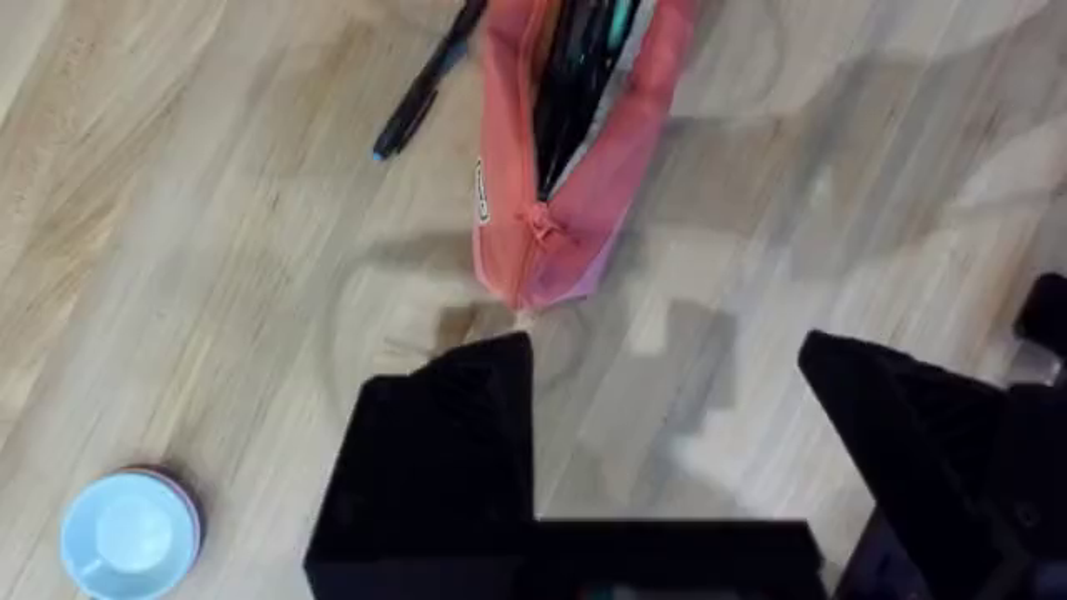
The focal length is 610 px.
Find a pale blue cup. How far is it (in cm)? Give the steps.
Location: (130, 524)
Opposite edges: (60, 535), (199, 535)
Apparent size = 199 - 60 = 139 px
Actual size ~ 8.2 cm
Distance from the camera = focal length * actual size / apparent size = 610 * 8.2 / 139 = 36.0 cm
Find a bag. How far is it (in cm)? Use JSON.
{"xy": [542, 240], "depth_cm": 30.6}
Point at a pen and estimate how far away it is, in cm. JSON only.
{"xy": [402, 125], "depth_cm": 37.9}
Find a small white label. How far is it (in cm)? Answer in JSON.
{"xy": [479, 175], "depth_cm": 36.2}
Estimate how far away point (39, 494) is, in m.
0.38
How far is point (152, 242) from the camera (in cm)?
38.3
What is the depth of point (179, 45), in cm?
38.2
